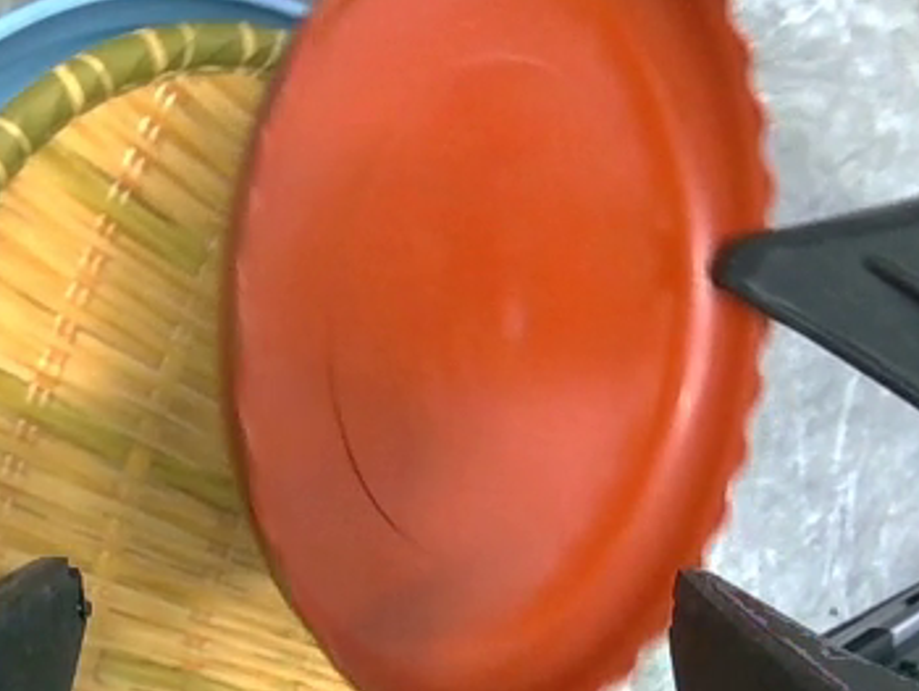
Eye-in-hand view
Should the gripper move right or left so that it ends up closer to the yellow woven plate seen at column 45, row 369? left
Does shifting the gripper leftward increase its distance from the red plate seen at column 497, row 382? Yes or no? Yes
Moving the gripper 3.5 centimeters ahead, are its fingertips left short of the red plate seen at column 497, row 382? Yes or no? Yes
